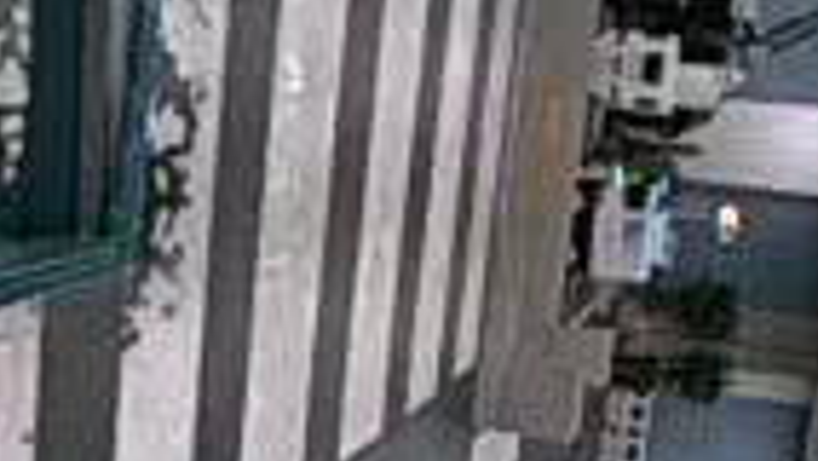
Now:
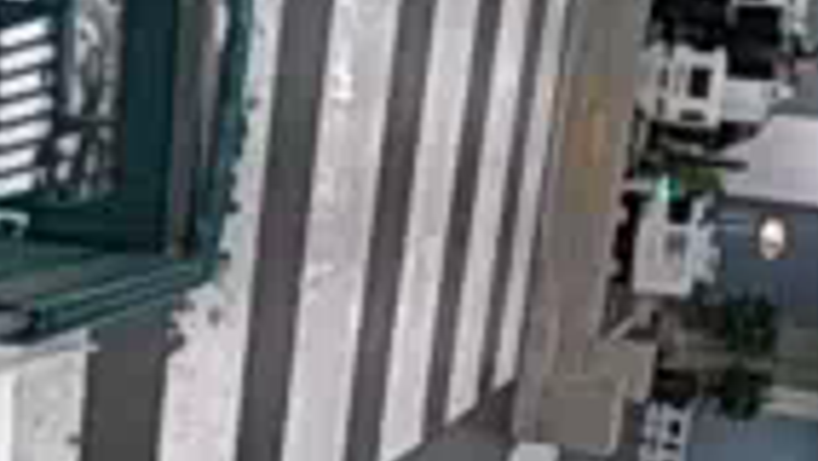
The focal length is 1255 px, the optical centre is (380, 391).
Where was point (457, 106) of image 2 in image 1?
[410, 96]
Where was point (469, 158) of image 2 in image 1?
[423, 149]
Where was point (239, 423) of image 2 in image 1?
[196, 417]
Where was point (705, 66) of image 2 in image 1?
[658, 52]
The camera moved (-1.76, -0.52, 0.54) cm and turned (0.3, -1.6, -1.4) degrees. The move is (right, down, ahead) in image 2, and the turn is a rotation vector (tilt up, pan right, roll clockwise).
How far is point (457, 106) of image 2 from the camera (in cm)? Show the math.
Match in image 1: (410, 96)
Lens distortion: small
Corrected for the turn = (410, 96) rotated by (-0.3, 1.6, 1.4) degrees = (452, 104)
Disparity in x = 452 - 457 = -5 px, too small to triangulate
Depth ≈ 442.6 cm
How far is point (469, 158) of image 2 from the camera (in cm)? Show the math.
Match in image 1: (423, 149)
Lens distortion: small
Corrected for the turn = (423, 149) rotated by (-0.3, 1.6, 1.4) degrees = (464, 157)
Disparity in x = 464 - 469 = -5 px, too small to triangulate
Depth ≈ 475.6 cm
